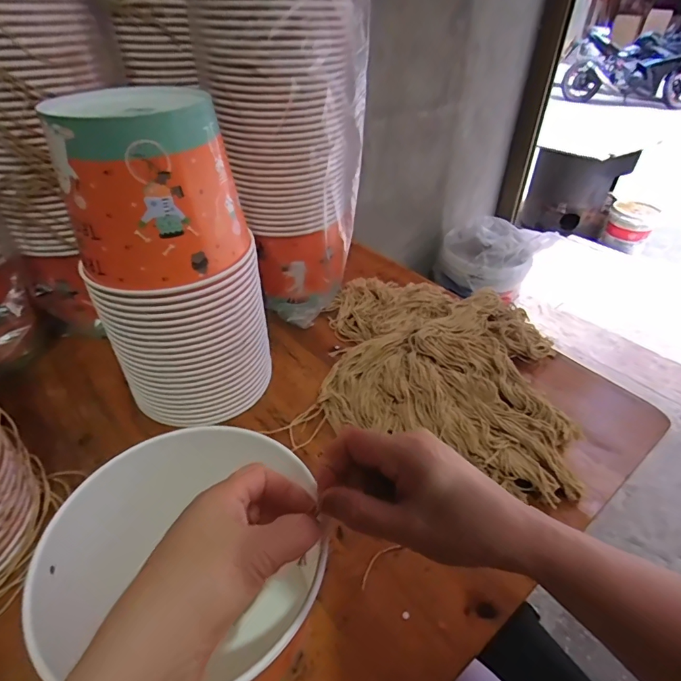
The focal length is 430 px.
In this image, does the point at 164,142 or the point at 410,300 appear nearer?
the point at 164,142

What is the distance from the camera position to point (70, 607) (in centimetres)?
23.1

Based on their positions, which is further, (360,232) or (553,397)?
(360,232)

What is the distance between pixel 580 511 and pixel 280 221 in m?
0.462

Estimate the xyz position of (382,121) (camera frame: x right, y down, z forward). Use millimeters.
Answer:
(141, -727, 1429)

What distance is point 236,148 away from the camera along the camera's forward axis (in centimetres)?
50.2

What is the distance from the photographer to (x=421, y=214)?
162.6 cm

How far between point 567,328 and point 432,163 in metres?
0.838

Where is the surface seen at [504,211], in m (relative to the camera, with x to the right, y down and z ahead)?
(0.709, -0.558, 1.851)

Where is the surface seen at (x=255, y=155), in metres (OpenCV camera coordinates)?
(-0.099, -0.216, 0.504)

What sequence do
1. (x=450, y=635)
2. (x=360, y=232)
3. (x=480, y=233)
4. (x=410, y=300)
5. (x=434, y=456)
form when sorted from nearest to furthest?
(x=434, y=456), (x=450, y=635), (x=410, y=300), (x=480, y=233), (x=360, y=232)

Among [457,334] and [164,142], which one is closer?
[164,142]

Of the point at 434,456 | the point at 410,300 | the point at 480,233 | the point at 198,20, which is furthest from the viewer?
the point at 480,233

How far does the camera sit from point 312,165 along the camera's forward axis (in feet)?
1.697

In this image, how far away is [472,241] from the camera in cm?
135.8

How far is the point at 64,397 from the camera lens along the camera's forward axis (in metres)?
0.525

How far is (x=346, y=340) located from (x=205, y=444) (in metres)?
0.320

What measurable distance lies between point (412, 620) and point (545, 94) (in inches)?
62.82

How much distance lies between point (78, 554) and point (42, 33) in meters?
0.461

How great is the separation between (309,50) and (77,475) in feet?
1.627

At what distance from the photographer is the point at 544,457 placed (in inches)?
15.97

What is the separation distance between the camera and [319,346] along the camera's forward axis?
1.957ft

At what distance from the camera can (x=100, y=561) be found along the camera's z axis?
25.2 cm
